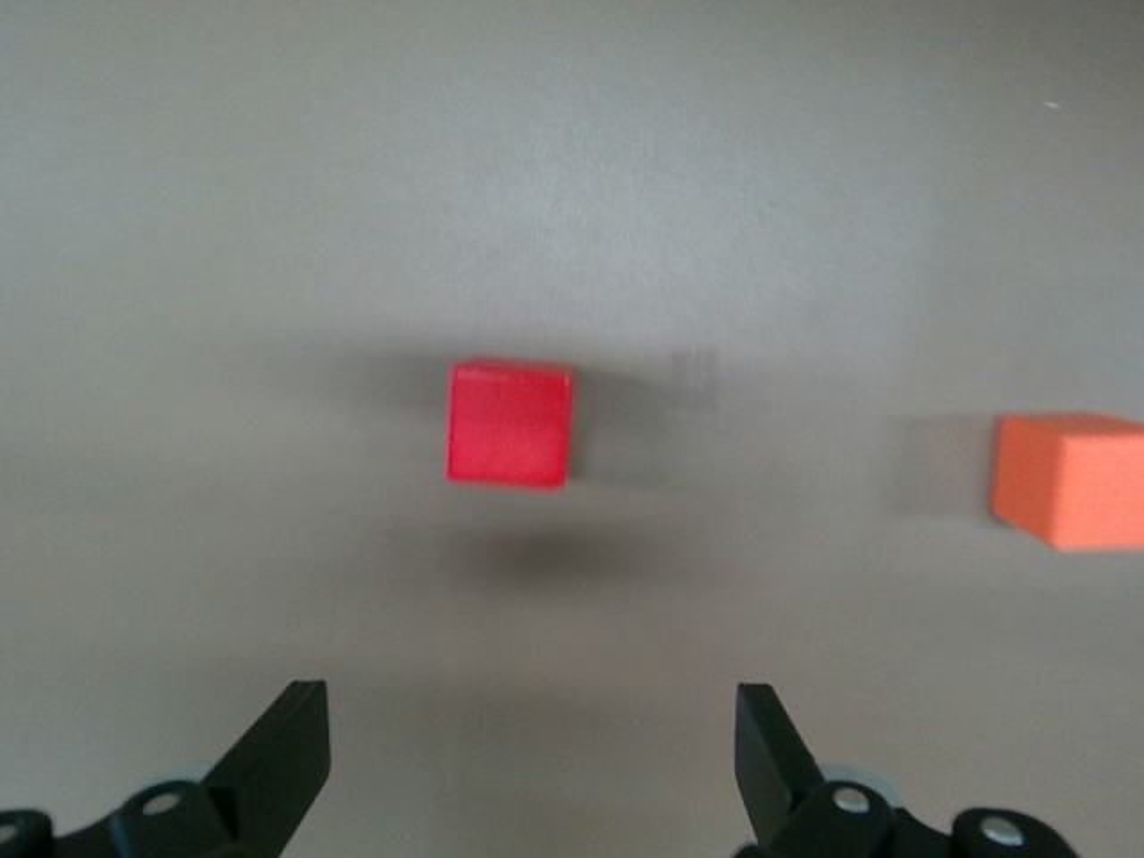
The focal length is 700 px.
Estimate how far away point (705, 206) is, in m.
0.314
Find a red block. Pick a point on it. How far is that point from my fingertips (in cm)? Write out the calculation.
Where the fingertips would meet: at (534, 698), depth ~ 16.4 cm
Red block: at (513, 428), depth ~ 29.0 cm
Forward = object depth - fingertip depth = 29.0 - 16.4 = 12.6 cm
Right of the fingertips ~ -1.6 cm
Down from the fingertips ~ -6.6 cm
Total distance = sqrt(forward**2 + right**2 + down**2) = sqrt(12.6**2 + (-1.6)**2 + (-6.6)**2) = 14.3 cm
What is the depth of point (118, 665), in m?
0.362
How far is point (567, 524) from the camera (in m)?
0.345
